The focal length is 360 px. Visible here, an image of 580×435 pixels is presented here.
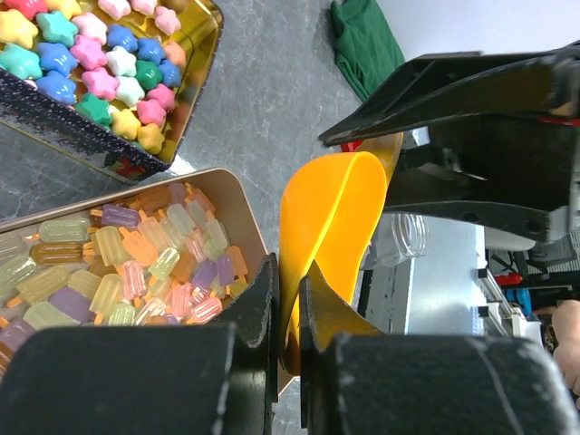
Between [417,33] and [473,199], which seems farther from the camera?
[417,33]

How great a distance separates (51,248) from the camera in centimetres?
22.4

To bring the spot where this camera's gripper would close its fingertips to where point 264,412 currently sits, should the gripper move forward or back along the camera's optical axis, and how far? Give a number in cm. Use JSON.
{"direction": "back", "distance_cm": 6.6}

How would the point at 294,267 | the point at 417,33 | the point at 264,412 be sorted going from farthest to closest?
the point at 417,33, the point at 294,267, the point at 264,412

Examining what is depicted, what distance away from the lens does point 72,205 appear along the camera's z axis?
0.201 meters

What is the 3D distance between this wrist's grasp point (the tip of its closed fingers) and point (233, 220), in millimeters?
165

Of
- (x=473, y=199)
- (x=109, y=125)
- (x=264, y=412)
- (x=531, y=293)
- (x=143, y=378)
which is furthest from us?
(x=531, y=293)

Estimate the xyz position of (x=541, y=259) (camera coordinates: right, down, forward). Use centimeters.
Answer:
(263.9, 44.0, 377.0)

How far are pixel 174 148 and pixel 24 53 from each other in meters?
0.105

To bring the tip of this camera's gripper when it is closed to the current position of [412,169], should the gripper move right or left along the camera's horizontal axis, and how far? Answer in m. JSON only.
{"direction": "right", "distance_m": 0.076}

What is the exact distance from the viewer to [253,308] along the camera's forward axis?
0.091 metres

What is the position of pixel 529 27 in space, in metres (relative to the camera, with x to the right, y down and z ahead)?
(0.484, -0.395, 0.726)

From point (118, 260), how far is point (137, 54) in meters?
0.174

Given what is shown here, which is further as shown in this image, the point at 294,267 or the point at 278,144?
the point at 278,144

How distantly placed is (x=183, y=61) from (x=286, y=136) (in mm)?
158

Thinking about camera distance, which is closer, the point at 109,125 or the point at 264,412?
the point at 264,412

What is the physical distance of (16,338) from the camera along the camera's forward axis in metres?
0.204

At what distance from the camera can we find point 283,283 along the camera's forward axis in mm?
124

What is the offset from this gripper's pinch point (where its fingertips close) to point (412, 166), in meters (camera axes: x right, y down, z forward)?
(0.078, -0.053, 0.083)

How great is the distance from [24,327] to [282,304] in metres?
0.184

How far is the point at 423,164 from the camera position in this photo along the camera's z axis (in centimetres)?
23.0

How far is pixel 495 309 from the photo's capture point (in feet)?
3.136

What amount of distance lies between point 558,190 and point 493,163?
0.118ft

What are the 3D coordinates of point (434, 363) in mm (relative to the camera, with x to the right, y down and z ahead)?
(13, 13, 32)

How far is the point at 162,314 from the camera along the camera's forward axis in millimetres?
267

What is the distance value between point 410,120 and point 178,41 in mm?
245

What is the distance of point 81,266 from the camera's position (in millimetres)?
236
